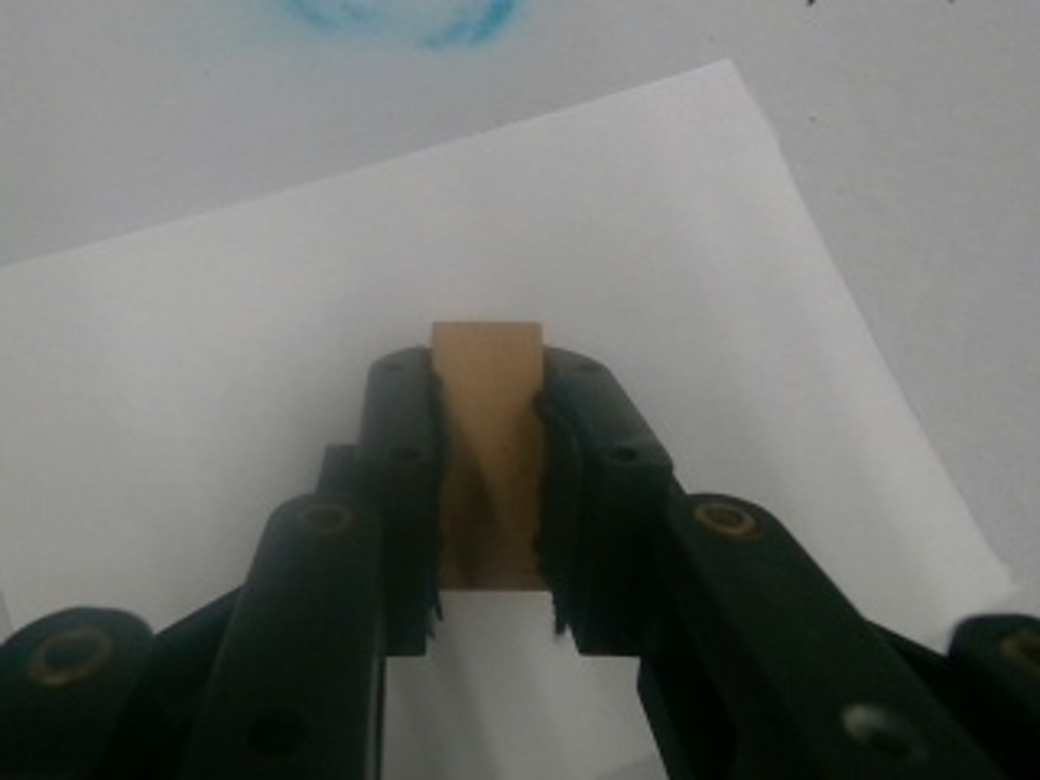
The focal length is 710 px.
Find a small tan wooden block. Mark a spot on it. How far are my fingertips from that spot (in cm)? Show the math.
Where the fingertips would meet: pixel (480, 430), depth ≈ 11.2 cm
Small tan wooden block: pixel (485, 446), depth ≈ 9.2 cm
Forward = object depth - fingertip depth = 9.2 - 11.2 = -2.0 cm
Right of the fingertips ≈ -0.1 cm
Down from the fingertips ≈ 0.1 cm
Straight-line distance = √(forward² + right² + down²) = √((-2.0)² + (-0.1)² + 0.1²) = 2.0 cm
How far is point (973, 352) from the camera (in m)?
0.12
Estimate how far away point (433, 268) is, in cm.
12.1
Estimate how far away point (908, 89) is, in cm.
13.6
